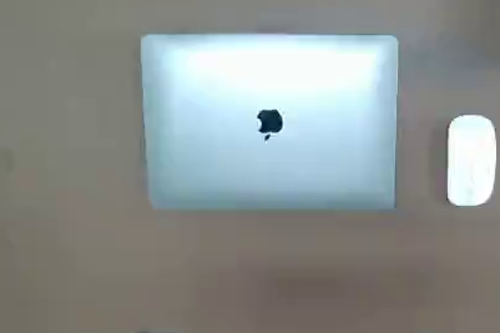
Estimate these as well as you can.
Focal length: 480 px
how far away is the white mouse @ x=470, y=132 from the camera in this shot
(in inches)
23.1in
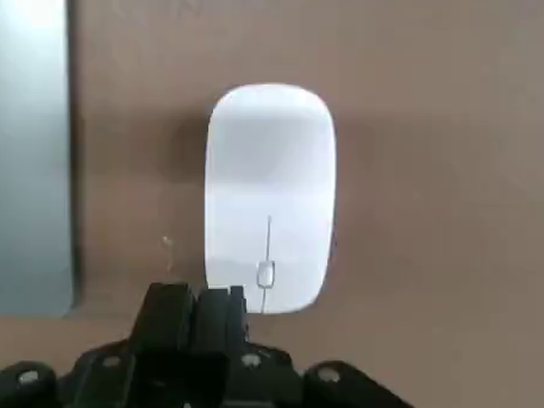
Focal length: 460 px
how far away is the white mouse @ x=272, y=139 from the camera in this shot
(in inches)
8.2in
